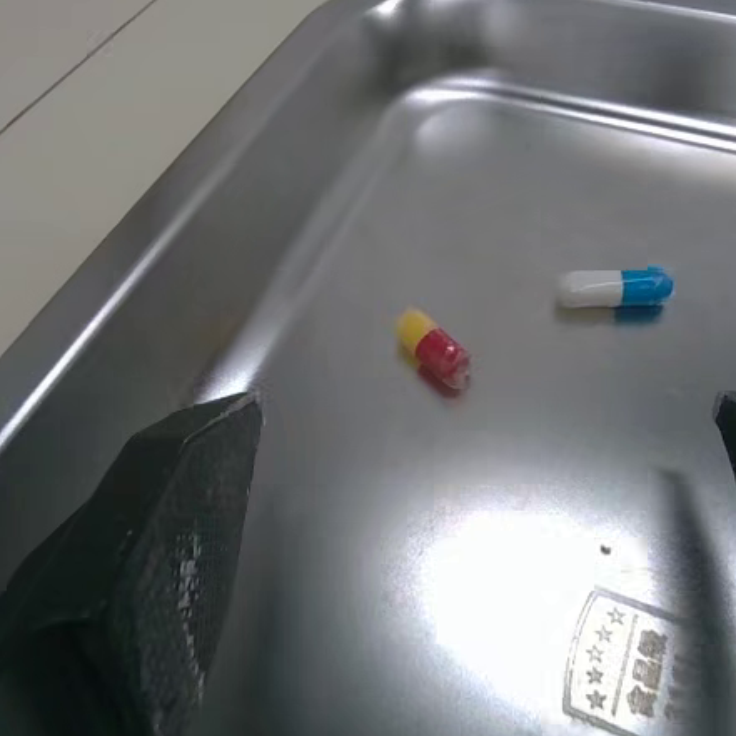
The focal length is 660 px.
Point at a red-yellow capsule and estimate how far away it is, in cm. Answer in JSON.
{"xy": [443, 357], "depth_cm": 12.3}
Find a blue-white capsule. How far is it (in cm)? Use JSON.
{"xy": [584, 287], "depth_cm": 13.6}
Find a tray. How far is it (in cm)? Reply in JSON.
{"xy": [469, 134], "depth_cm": 17.1}
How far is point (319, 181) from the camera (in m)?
0.151
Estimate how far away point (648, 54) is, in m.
0.163
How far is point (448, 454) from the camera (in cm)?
12.0
